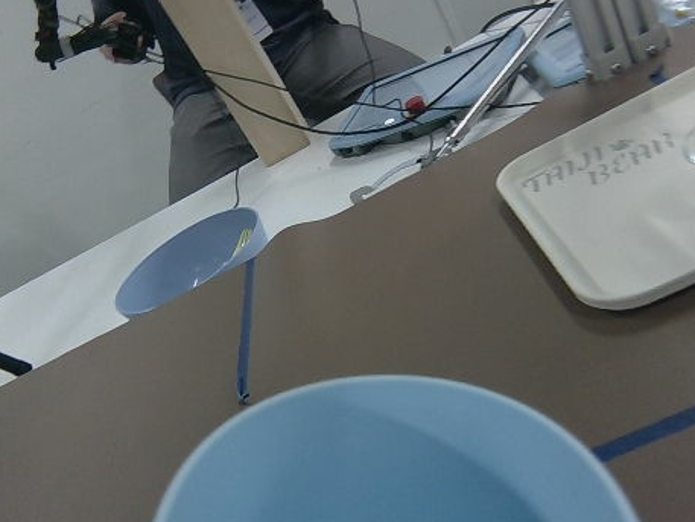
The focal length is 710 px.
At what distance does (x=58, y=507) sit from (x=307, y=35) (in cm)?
125.8

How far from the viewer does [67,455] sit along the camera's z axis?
56.7 cm

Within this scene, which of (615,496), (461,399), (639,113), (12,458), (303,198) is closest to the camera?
(615,496)

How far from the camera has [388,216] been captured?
0.635 metres

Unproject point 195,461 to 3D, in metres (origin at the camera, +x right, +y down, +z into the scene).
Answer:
(-0.037, 0.049, 0.171)

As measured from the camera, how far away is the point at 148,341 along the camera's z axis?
66.7 cm

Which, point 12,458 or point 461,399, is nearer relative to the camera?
point 461,399

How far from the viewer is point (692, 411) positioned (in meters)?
0.323

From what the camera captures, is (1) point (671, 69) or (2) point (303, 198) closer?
(1) point (671, 69)

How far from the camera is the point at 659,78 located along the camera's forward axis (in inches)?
23.36

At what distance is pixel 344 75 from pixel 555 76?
0.638 m

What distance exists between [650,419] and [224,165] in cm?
124.6

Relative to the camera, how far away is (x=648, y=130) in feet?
1.756

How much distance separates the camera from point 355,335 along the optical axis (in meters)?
0.507

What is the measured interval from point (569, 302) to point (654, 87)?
0.762ft

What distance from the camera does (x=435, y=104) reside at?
101.9 cm

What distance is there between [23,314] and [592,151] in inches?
43.12

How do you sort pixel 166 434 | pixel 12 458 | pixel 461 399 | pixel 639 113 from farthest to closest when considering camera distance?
pixel 12 458 > pixel 639 113 > pixel 166 434 > pixel 461 399

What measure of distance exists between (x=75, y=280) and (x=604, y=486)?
126.8cm

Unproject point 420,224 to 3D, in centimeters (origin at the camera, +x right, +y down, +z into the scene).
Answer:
(6.1, -3.0, 59.3)

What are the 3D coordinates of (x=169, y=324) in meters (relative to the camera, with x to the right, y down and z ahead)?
(-0.171, 0.061, 0.674)

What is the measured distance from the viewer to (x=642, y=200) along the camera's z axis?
0.469 metres

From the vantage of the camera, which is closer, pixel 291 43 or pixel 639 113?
pixel 639 113
